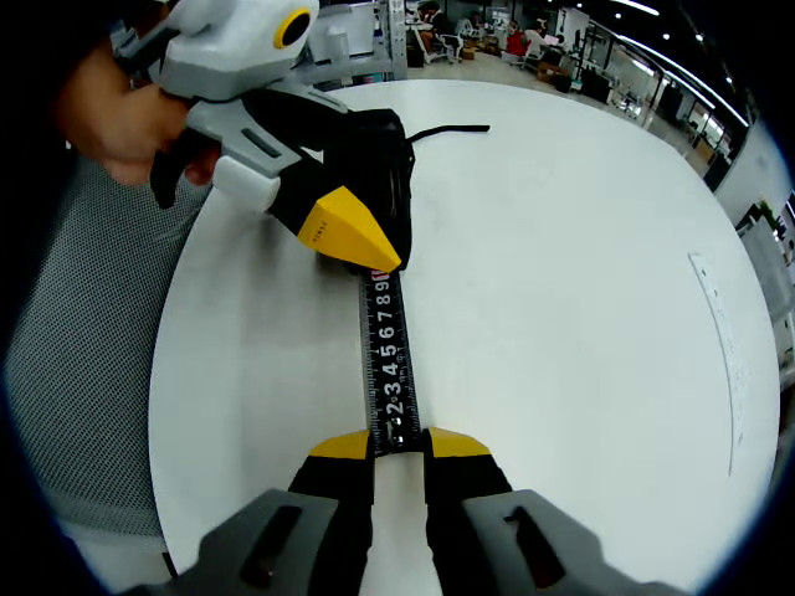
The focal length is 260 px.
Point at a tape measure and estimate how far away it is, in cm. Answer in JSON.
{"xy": [393, 415], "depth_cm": 11.2}
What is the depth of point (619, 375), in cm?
12.3
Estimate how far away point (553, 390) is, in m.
0.125
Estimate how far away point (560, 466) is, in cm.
10.5
